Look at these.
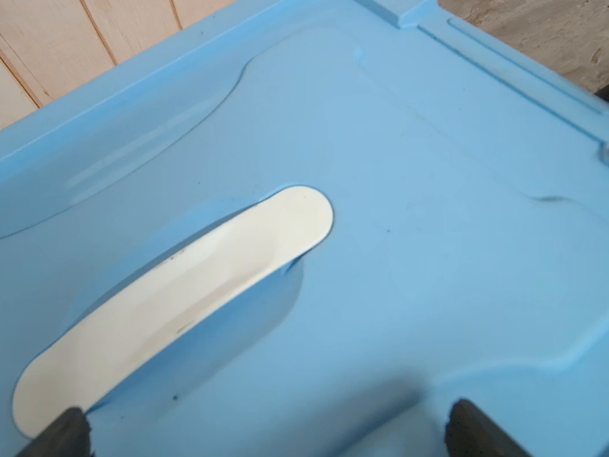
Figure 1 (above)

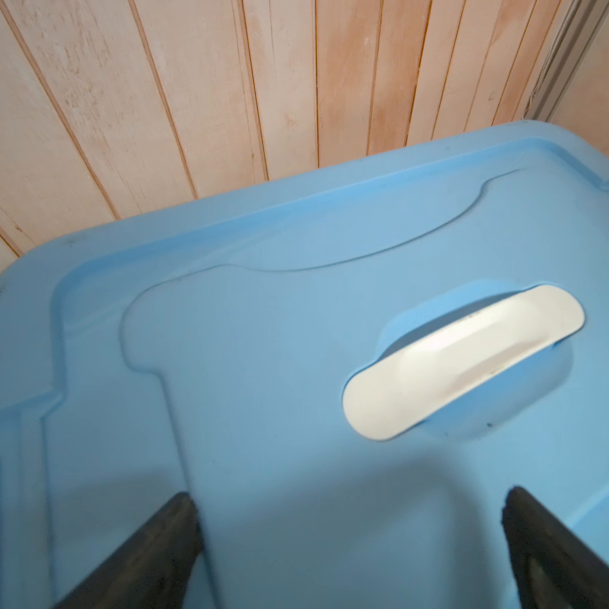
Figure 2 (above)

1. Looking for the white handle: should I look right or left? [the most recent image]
right
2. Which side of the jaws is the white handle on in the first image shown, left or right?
left
